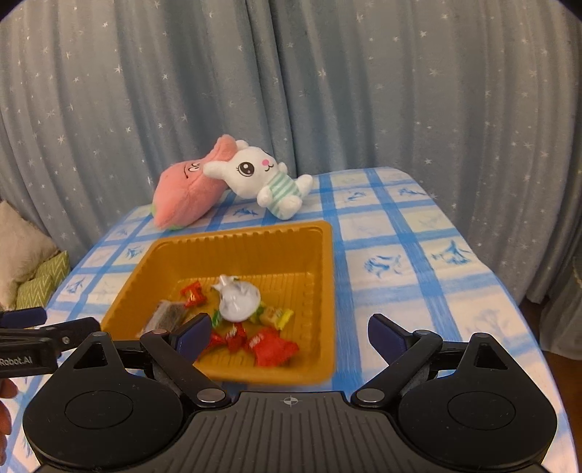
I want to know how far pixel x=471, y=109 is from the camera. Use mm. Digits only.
575
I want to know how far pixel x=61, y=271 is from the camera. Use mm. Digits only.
746
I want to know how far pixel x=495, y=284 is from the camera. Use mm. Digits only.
282
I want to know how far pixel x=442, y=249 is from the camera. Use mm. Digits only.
354
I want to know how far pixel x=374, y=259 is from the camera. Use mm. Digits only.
371
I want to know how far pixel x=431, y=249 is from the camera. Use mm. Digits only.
360
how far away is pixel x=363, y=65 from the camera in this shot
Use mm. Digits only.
559
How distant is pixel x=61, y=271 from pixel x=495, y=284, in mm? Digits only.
1218
